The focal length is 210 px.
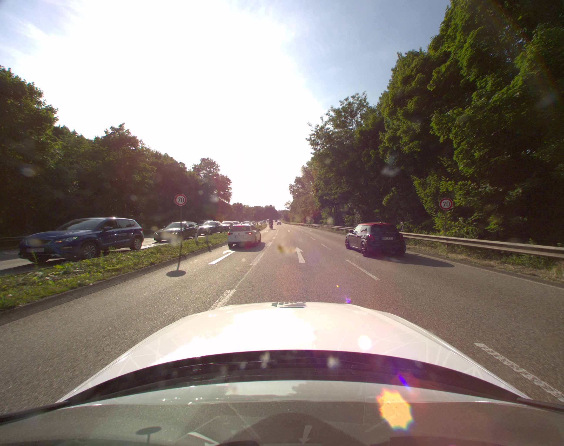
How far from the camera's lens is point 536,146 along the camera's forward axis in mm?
9719

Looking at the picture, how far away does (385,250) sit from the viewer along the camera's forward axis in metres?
7.65

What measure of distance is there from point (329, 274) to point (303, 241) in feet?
33.4

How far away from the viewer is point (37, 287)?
4362 millimetres

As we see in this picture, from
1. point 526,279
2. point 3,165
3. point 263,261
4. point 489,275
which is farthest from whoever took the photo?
point 3,165

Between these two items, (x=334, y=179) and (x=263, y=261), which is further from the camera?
(x=334, y=179)

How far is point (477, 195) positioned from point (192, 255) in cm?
1437

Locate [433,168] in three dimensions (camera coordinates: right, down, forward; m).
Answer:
(9.65, -3.46, 13.78)

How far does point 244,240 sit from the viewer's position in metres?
12.2

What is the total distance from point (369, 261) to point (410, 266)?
1.34 meters

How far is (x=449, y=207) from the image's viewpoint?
1052 cm

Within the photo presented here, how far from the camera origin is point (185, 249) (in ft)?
34.1

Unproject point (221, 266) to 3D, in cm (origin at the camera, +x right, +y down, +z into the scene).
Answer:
(-234, 157, 762)

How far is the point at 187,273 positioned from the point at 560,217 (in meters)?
16.1

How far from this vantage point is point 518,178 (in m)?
9.65

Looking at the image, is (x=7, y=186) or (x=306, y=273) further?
(x=7, y=186)

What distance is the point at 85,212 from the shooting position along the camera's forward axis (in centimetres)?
2436

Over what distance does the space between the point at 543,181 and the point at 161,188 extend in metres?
47.8

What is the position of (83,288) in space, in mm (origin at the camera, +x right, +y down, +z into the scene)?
(-4624, 1491, 4821)

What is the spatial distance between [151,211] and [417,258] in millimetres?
44690

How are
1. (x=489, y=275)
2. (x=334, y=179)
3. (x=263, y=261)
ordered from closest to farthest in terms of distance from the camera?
(x=489, y=275) < (x=263, y=261) < (x=334, y=179)

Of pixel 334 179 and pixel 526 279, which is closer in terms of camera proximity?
pixel 526 279

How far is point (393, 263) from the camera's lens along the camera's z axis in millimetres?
7485
